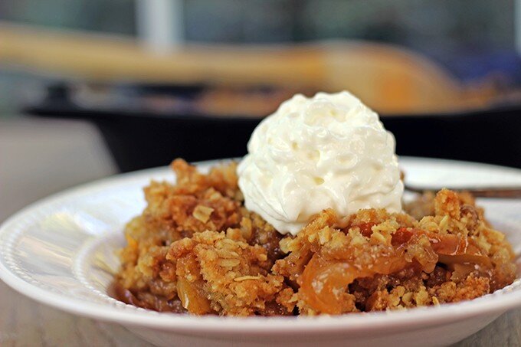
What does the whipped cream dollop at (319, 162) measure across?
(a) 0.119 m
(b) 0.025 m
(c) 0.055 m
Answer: (c) 0.055 m
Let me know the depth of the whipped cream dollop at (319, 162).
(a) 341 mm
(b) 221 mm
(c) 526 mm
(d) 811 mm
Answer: (a) 341 mm
